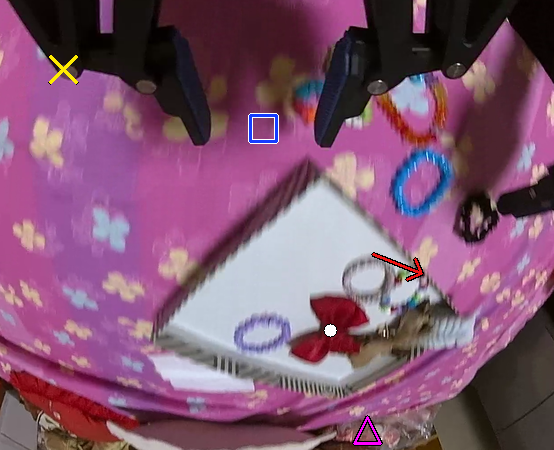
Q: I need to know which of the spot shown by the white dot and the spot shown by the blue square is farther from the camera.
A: When the spot shown by the white dot and the spot shown by the blue square are compared by camera distance, the farther is the spot shown by the white dot.
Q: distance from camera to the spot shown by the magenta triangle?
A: The camera is separated from the spot shown by the magenta triangle by 28.3 inches.
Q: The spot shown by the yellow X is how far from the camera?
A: From the viewpoint of this photo, the spot shown by the yellow X is 2.1 inches away.
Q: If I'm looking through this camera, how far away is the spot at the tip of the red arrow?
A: Along the camera's viewing axis, the spot at the tip of the red arrow is 10.7 inches out.
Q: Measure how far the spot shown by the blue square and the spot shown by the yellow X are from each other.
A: Measured in 3D, the distance from the spot shown by the blue square to the spot shown by the yellow X is 5.2 inches.
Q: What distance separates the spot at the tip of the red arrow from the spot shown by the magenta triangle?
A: A string stretched from the spot at the tip of the red arrow to the spot shown by the magenta triangle would measure 32.2 inches.
